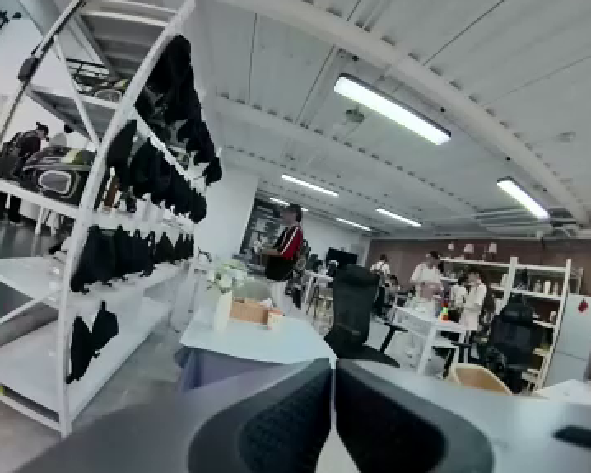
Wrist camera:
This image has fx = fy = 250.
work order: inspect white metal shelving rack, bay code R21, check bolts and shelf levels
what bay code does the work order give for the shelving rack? bay code R21
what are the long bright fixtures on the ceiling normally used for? they're used to light up the room.
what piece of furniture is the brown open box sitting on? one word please table
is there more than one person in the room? yes, there are several people in the room.
Pixel (386,163) vs the table at (247,341): how much deeper into the scene is the first (m)? Digits only. 2.65
